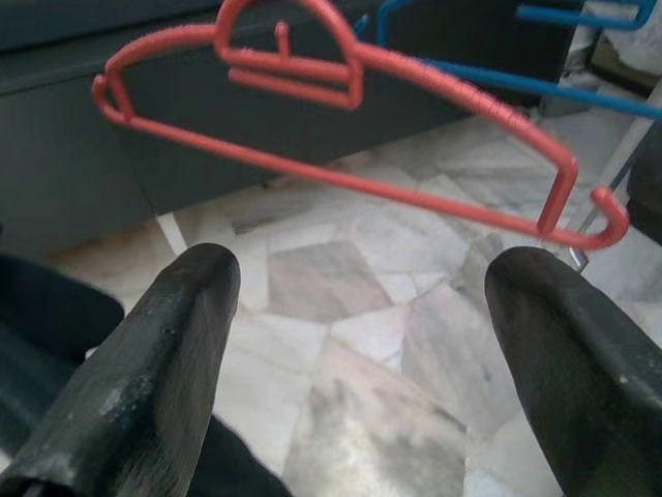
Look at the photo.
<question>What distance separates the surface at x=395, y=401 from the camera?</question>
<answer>78.1 centimetres</answer>
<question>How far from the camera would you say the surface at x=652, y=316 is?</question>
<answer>87.2 centimetres</answer>
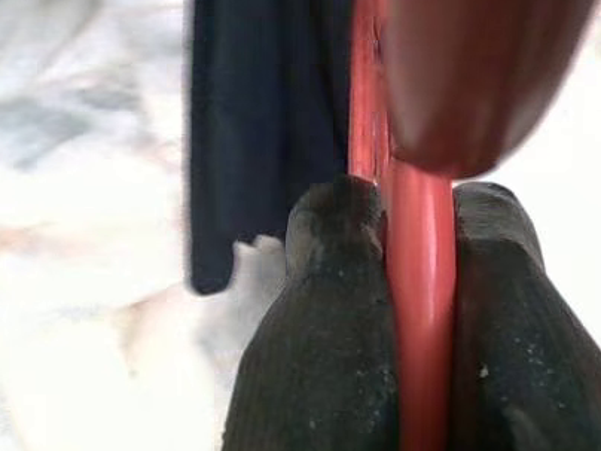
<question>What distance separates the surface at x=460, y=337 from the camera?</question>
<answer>6.5 centimetres</answer>
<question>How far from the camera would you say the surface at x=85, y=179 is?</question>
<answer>83.8 centimetres</answer>
